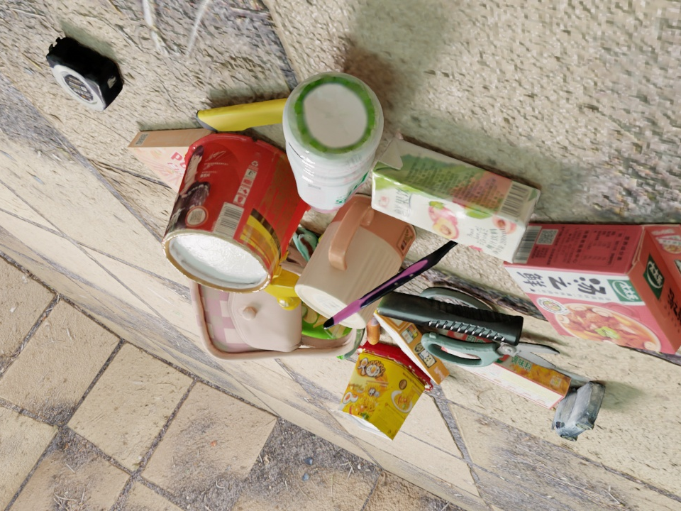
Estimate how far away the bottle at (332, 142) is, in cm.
51.8
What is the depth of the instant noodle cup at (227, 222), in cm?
64.3
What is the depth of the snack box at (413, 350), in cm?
86.4
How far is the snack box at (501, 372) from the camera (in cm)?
81.5
